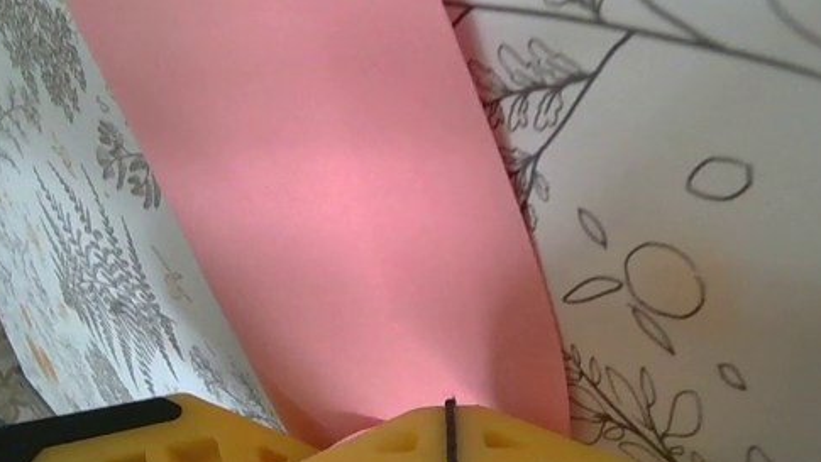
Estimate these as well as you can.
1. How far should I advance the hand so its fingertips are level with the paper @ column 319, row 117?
approx. 2.7cm
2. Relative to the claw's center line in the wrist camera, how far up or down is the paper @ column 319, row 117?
up 3.8cm
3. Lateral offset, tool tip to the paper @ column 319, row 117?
left 2.0cm
